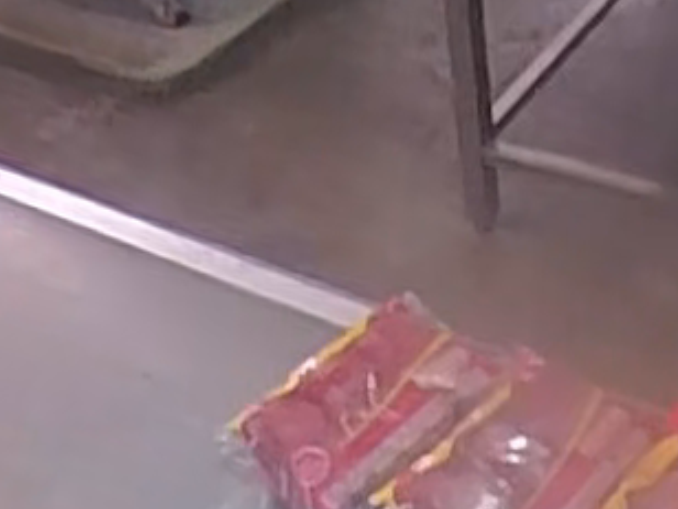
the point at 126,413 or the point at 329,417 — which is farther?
the point at 126,413

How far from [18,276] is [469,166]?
1099 mm

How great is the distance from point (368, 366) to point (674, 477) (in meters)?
0.174

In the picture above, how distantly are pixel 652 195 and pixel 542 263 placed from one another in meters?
0.224

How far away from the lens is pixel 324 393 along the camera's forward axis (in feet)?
2.690

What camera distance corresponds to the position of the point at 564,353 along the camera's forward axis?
2.124 meters

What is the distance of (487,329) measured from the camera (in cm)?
215.9

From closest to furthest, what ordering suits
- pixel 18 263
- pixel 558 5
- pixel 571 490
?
pixel 571 490 → pixel 18 263 → pixel 558 5

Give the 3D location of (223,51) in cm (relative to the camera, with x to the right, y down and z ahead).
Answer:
(-18.2, -32.3, 244.7)

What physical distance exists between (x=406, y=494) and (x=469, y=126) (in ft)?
4.132

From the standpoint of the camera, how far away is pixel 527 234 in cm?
203.6

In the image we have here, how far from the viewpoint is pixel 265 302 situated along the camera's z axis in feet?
3.098

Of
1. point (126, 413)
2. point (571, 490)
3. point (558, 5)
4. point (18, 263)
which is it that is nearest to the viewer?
point (571, 490)

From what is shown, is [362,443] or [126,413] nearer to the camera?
[362,443]

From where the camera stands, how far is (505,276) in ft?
6.854

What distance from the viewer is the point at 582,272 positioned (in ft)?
6.639

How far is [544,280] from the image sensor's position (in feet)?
6.766

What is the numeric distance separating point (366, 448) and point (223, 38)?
175.7 cm

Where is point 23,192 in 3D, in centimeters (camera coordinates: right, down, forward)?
(-21.3, -4.2, 106.1)

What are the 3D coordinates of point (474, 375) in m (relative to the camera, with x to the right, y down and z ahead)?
(0.073, 0.064, 0.819)

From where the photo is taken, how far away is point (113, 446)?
0.897m

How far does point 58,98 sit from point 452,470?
1853 mm

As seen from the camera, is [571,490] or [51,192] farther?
[51,192]
